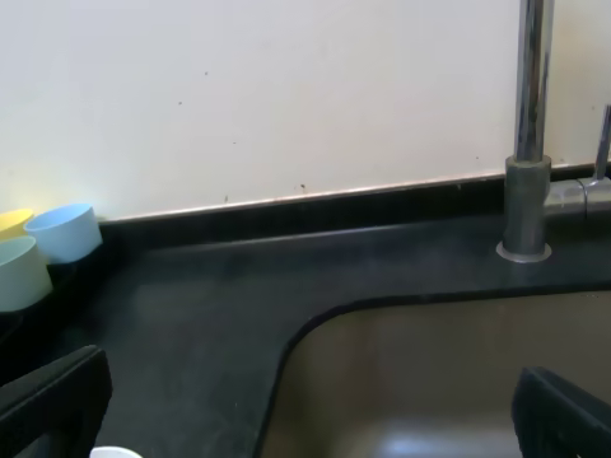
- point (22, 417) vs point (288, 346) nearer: Point (22, 417).
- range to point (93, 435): 9.2 centimetres.
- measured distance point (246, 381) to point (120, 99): 36.1 centimetres.
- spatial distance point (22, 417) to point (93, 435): 2.6 centimetres.
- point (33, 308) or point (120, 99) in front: Point (33, 308).
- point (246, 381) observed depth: 32.0 centimetres.
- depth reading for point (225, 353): 35.7 centimetres.
